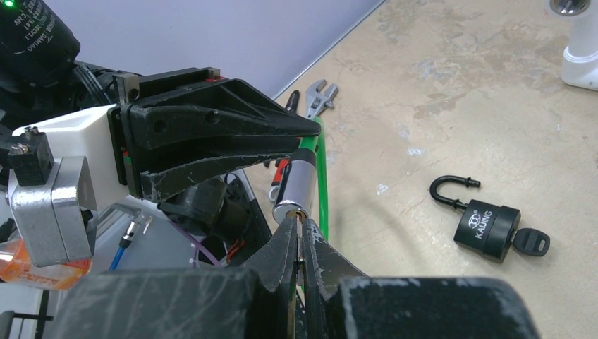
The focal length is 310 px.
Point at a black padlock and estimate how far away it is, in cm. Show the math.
Position in the image: (486, 233)
Opposite edges: (467, 247), (497, 206)
Size in the image = √((497 - 467)² + (247 - 206)²) = 51 px
Actual size ≈ 5.3 cm
Distance = focal length · actual size / size in the image = 310 · 5.3 / 51 = 32.2 cm
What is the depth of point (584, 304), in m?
0.269
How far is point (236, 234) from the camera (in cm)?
49.9
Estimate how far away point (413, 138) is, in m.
0.439
